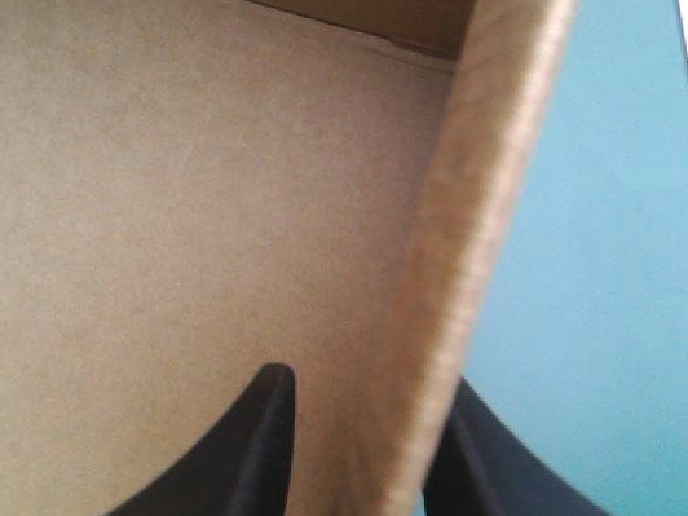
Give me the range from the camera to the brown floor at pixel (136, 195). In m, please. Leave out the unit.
0.170
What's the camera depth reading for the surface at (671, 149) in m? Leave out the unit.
0.246
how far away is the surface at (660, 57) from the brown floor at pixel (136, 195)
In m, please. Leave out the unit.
0.205
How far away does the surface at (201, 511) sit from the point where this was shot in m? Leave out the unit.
0.073
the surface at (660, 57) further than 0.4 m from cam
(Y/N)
N
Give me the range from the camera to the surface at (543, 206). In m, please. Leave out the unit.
0.240
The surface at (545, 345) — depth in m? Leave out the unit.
0.235
